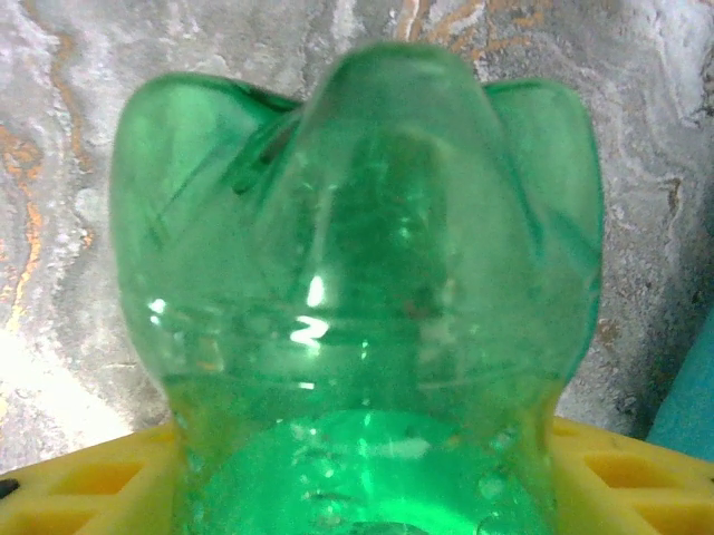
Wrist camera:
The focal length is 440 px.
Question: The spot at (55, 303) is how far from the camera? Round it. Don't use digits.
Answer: Three inches

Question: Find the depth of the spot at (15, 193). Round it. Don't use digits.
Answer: Three inches

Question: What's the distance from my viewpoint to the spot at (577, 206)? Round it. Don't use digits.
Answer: Four inches

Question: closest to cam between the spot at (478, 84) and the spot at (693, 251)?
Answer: The spot at (478, 84)

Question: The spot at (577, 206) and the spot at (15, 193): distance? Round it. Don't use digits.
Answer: Five inches

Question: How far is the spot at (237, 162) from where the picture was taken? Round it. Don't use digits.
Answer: Three inches

